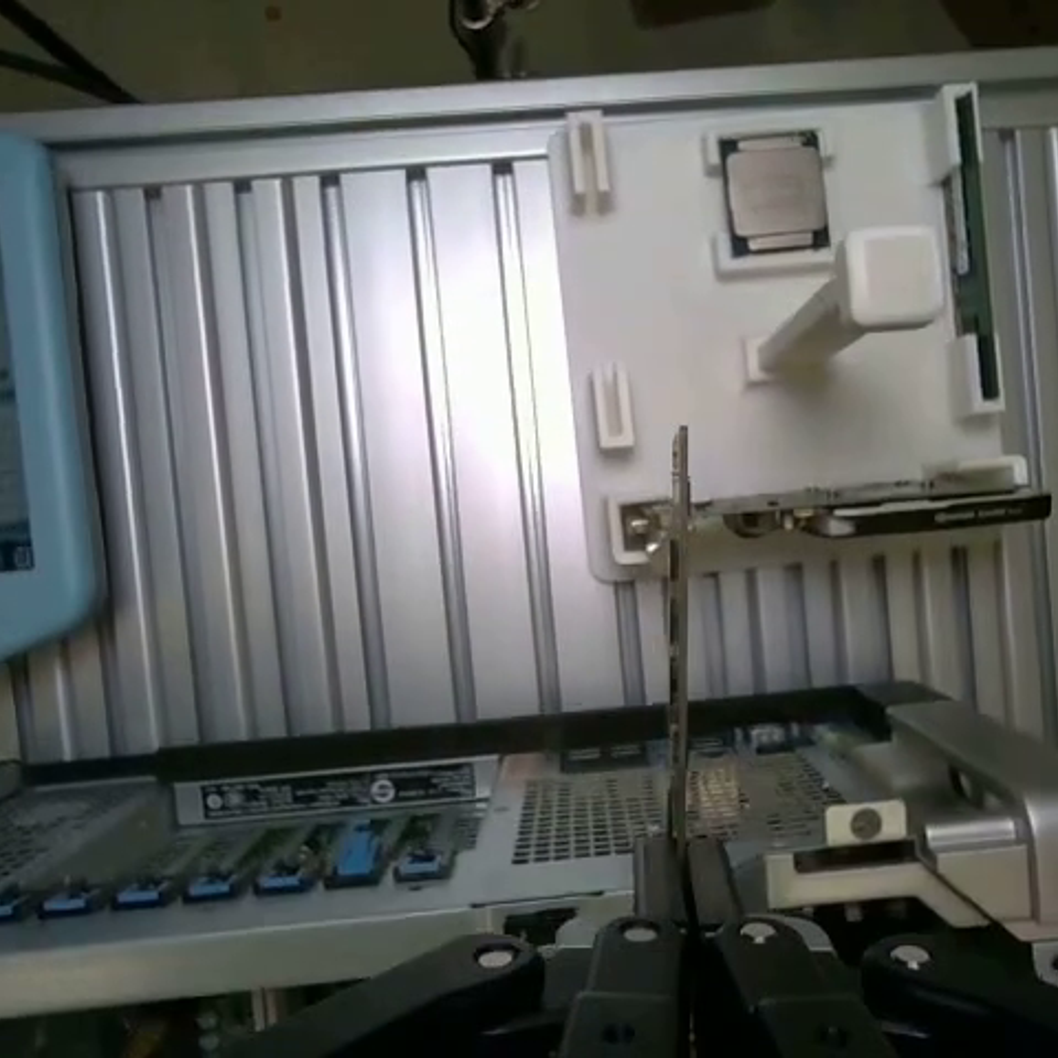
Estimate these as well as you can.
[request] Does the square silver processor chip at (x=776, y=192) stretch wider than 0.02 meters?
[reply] yes
